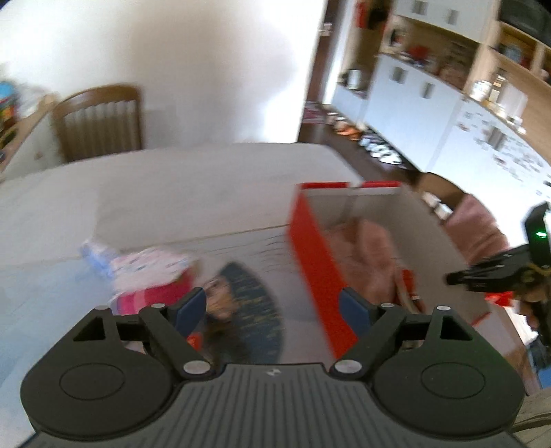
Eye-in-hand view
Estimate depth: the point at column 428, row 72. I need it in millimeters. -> 1566 mm
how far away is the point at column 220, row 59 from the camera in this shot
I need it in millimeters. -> 989 mm
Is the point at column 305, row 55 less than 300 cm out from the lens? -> Yes
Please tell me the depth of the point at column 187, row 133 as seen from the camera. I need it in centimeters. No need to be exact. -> 121 cm
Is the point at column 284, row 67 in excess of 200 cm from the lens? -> No
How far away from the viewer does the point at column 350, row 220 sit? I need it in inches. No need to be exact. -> 17 in
